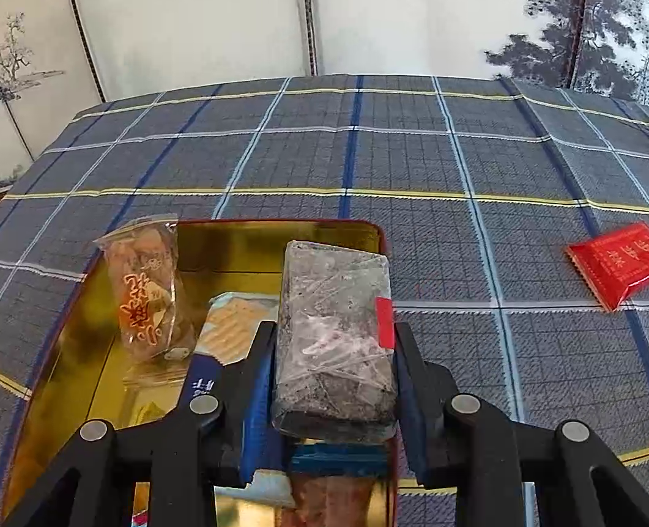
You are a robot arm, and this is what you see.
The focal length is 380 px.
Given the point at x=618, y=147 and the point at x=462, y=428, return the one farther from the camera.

the point at x=618, y=147

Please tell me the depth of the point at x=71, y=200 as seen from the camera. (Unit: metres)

0.347 m

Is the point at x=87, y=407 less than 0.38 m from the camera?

yes

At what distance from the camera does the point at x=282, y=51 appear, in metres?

0.611 m

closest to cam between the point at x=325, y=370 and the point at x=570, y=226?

the point at x=325, y=370

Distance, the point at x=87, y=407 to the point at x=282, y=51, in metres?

0.642 m

